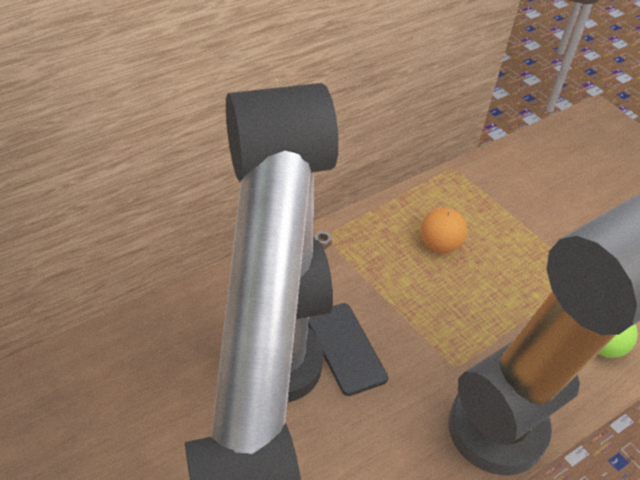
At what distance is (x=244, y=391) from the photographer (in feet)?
2.452

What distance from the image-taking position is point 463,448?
3.285 feet

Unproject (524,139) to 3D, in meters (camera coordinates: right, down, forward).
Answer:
(0.384, -0.189, 1.456)

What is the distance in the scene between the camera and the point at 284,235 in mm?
775

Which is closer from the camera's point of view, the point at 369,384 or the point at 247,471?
the point at 247,471

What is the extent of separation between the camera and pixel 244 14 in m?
1.257

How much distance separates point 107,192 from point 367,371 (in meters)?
0.572

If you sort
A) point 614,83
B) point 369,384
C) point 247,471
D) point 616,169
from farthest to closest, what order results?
point 614,83, point 616,169, point 369,384, point 247,471

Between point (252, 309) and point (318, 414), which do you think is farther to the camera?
point (318, 414)

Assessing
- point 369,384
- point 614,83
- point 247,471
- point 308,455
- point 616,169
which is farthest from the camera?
point 614,83

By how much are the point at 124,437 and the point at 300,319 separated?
0.917 ft

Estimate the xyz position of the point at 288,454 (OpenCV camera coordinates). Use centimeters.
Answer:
(-3.0, 20.5, 74.1)

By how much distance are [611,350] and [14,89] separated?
0.926 metres

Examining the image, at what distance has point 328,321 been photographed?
1135 millimetres

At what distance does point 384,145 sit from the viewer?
5.680 ft

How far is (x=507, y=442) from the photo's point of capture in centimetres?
92.9

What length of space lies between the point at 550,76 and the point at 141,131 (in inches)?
80.80

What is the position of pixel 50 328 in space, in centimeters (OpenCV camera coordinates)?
(-51.8, 17.0, 149.3)

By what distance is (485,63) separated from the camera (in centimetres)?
174.6

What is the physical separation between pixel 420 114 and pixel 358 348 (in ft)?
2.559

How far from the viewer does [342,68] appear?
1480 millimetres

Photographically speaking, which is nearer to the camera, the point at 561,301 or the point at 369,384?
the point at 561,301

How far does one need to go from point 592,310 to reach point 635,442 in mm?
1386
